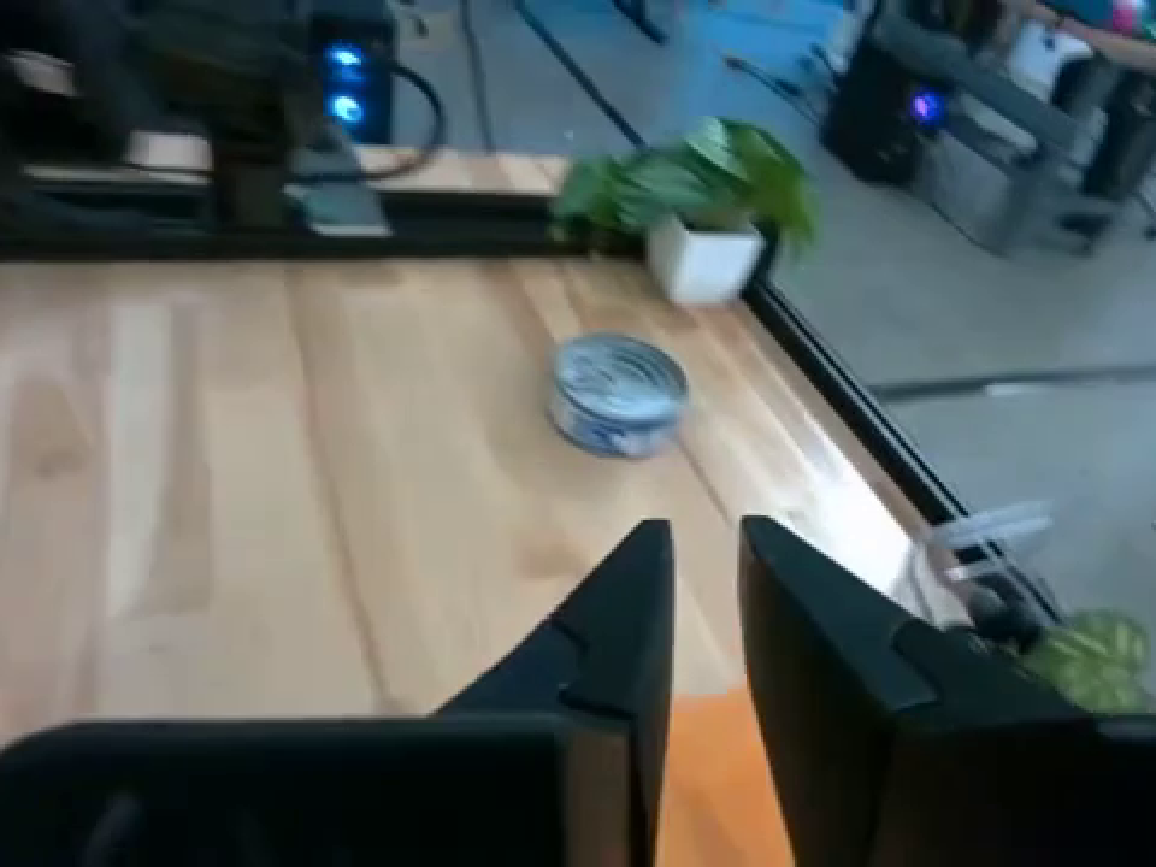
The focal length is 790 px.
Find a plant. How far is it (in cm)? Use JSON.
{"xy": [723, 181], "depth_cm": 55.4}
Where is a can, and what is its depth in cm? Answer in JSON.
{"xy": [620, 384], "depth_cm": 48.5}
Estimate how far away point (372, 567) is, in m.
0.379
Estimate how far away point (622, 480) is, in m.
0.467
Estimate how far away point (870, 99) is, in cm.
337.7
